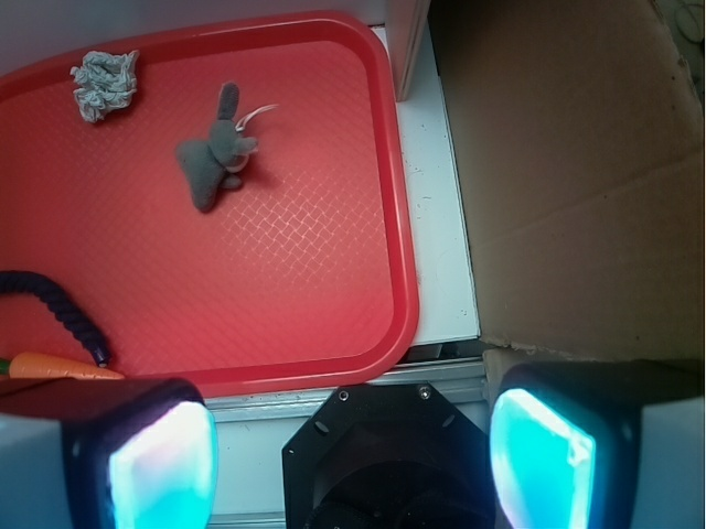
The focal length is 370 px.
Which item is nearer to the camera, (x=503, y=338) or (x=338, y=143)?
(x=503, y=338)

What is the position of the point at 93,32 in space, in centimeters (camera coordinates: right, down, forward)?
(-21.1, -20.6, 29.0)

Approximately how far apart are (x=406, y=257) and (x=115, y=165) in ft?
0.844

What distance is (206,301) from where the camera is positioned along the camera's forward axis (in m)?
0.291

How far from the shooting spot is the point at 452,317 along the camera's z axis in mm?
288

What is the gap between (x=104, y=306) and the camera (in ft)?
0.957

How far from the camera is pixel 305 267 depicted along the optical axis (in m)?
0.293

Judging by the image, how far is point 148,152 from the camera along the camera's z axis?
30.3 cm

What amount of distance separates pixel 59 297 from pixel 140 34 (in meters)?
0.236

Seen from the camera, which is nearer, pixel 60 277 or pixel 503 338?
pixel 503 338

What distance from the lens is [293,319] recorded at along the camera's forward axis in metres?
0.289

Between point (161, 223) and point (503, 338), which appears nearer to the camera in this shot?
point (503, 338)

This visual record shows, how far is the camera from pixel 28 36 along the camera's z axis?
0.277 meters

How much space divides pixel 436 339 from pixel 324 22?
28.2 centimetres

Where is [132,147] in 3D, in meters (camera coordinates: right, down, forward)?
(-0.174, -0.105, 0.303)

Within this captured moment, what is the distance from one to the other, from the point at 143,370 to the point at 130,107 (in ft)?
0.742

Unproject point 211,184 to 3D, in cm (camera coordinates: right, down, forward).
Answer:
(-9.6, -6.6, 27.9)

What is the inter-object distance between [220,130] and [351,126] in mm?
108

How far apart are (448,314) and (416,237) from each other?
6.7cm

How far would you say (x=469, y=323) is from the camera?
0.287 m

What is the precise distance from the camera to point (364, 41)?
0.301m
